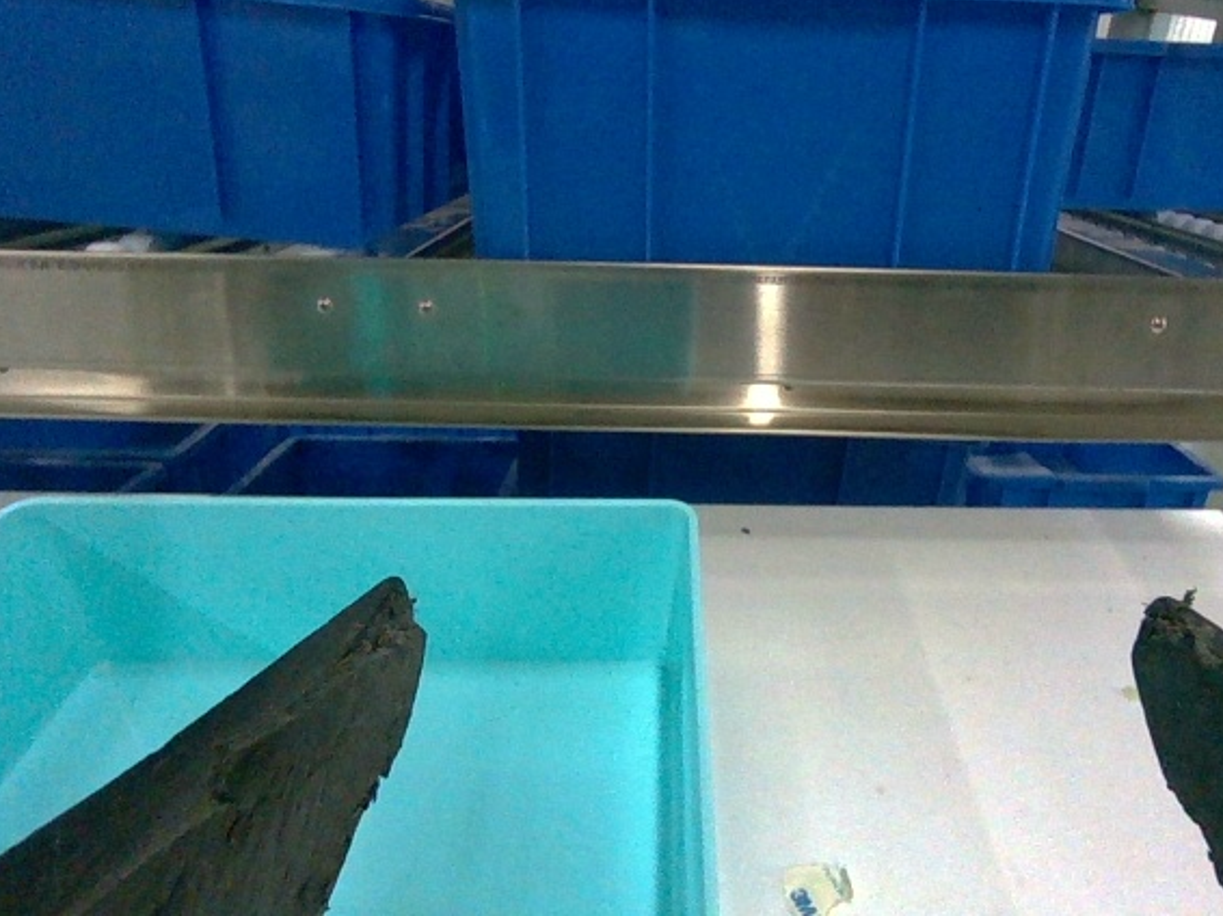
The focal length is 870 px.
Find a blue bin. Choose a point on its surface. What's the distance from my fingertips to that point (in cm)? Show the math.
Where the fingertips would meet: pixel (785, 610), depth ≈ 10.1 cm
Blue bin: pixel (882, 117), depth ≈ 45.5 cm
Forward = object depth − fingertip depth = 45.5 − 10.1 = 35.4 cm
Right of the fingertips ≈ 8.2 cm
Down from the fingertips ≈ -17.8 cm
Distance = √(forward² + right² + down²) = √(35.4² + 8.2² + (-17.8)²) = 40.5 cm
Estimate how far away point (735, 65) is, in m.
0.442
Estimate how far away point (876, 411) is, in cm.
50.9
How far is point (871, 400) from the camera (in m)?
0.506
